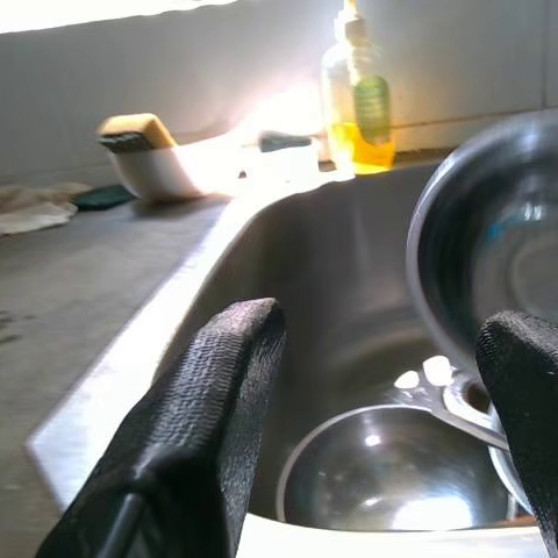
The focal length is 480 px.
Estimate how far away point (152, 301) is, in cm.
26.8
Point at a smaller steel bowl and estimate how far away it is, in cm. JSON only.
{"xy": [381, 483], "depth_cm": 31.7}
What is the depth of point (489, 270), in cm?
21.2
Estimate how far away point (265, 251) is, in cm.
41.6
